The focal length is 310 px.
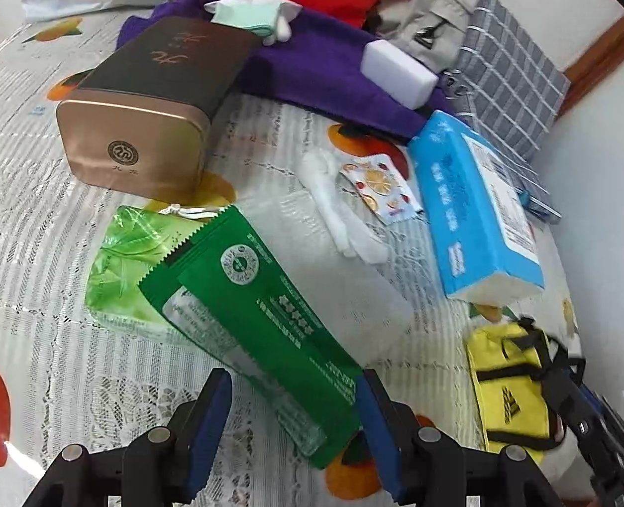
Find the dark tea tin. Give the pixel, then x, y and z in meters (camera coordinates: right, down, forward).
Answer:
(150, 107), at (-0.067, -0.065, 0.107)

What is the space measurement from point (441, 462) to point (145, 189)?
0.176m

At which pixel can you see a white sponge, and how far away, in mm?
[398, 72], 282 mm

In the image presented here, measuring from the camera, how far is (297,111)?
0.791ft

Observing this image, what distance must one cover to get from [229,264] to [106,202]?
9.2cm

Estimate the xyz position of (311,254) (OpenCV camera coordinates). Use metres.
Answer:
(0.000, 0.001, 0.180)

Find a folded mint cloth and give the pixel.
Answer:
[249,15]

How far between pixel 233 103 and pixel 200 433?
0.744 ft

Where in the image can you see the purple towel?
(324, 72)

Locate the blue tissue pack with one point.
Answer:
(473,206)

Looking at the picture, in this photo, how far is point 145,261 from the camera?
0.112m

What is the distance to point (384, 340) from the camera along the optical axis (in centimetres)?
17.5

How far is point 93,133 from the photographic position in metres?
0.111

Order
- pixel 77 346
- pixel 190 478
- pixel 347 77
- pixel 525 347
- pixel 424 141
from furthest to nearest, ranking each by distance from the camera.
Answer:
pixel 347 77 → pixel 424 141 → pixel 525 347 → pixel 77 346 → pixel 190 478

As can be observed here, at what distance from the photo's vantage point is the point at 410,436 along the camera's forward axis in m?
0.071

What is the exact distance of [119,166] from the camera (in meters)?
0.132

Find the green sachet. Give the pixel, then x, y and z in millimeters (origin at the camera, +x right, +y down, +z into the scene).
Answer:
[249, 321], at (-25, 27, 118)

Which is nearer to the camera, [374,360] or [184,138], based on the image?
[184,138]

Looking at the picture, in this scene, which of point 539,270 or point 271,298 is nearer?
point 271,298

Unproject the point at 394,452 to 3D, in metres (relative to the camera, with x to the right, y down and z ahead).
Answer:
(0.023, 0.051, 0.066)

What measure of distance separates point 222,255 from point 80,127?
0.099m

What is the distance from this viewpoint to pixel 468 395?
18.7cm

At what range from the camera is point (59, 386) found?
0.093 m
